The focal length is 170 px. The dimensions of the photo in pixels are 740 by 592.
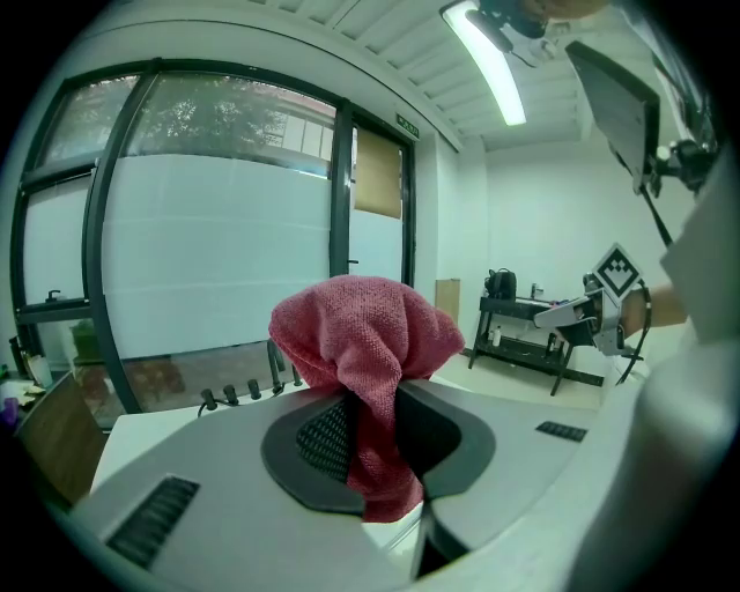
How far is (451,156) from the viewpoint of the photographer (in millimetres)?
1646

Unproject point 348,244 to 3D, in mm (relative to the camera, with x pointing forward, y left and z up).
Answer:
(1326, 178, 400)

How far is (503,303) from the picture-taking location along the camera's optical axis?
141.2 centimetres

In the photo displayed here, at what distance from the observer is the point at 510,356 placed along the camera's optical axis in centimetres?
134.6

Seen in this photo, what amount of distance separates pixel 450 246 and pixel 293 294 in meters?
1.597

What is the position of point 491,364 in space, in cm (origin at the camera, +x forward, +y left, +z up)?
(168.8, -137.4, -79.0)

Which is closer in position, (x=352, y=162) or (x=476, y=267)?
(x=352, y=162)

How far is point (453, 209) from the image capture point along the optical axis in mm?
1735

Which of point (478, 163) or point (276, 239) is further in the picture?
point (478, 163)

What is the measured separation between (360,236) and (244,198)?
88.6cm

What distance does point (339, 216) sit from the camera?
4.027ft

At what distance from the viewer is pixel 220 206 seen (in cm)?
73.9

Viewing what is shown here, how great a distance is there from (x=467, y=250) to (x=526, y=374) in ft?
5.068

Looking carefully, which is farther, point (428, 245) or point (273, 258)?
point (428, 245)

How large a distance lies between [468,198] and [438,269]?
1.053m

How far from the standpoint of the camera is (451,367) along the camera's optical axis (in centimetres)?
176.5

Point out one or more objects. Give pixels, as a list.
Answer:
- cloth (368, 337)

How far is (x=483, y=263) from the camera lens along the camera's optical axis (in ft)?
5.858
